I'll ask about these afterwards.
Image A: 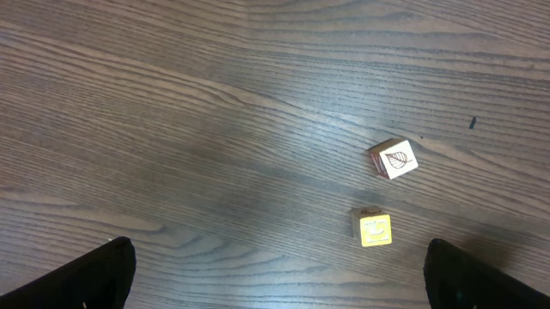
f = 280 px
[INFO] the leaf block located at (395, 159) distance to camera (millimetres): 270
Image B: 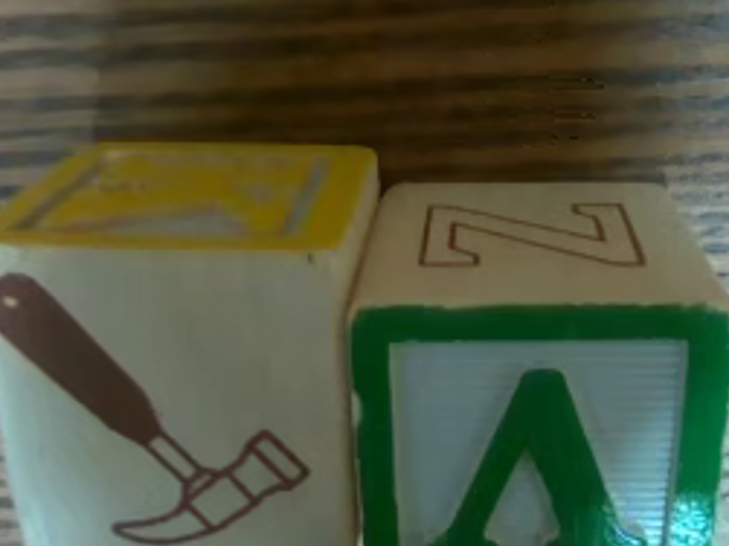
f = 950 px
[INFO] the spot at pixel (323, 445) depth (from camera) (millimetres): 77
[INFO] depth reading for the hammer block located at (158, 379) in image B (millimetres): 76
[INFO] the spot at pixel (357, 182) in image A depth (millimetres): 300
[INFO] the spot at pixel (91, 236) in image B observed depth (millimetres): 76
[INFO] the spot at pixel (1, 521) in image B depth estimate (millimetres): 122
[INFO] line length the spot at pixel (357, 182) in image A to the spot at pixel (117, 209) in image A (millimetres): 261
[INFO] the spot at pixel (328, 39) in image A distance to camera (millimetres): 287
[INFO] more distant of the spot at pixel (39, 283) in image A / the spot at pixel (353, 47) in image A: spot at pixel (353, 47) in image A
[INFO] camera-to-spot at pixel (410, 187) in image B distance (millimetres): 97
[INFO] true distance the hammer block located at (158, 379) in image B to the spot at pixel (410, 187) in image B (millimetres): 34
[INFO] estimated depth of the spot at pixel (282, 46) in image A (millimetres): 287
